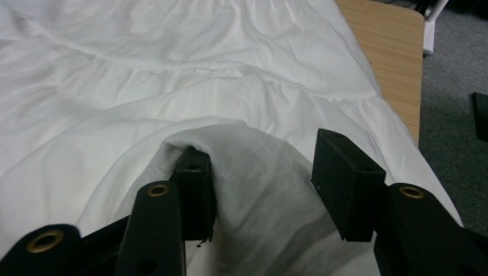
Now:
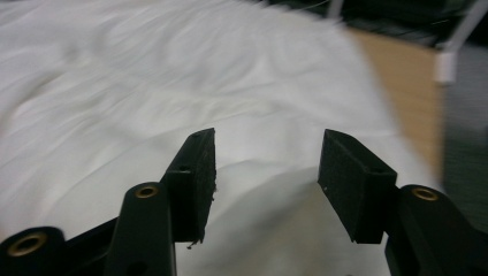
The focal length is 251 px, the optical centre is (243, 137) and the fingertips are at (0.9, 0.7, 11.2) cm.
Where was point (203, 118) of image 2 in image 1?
[172, 87]
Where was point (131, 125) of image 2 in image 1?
[91, 96]
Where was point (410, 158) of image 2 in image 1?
[390, 120]
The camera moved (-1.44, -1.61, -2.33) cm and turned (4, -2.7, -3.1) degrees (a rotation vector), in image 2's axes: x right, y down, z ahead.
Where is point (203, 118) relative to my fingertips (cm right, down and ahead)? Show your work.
In image 1: (172, 87)
Lens distortion: small
With the camera's turn undone = (172, 87) rotated by (-4, 2.7, 3.1) degrees = (188, 102)
Shift in y = 102 − 118 = -16 px
Pixels from centre = 102 − 137 = -35 px
Depth = (focal length × move down − pixels from centre × move ahead) ÷ shift = (251 × (-1.61) − (-35) × (-2.33)) ÷ (-16) = (-404.11 − 81.55) ÷ (-16) = -485.66 ÷ (-16) = 30.4 cm
Right of the camera = (x − centre x) × depth ÷ focal length = (203 − 243) × 30.4 ÷ 251 = -4.8 cm
Down from the camera = (y − centre y) × depth ÷ focal length = (118 − 137) × 30.4 ÷ 251 = -2.3 cm
From the fingertips = (right, down, depth) − fingertips = (-4.8, -2.3, 30.4) − (0.9, 0.7, 11.2) = (-5.7, -3.0, 19.2) cm
If I closed now, would that point be between the fingertips? no
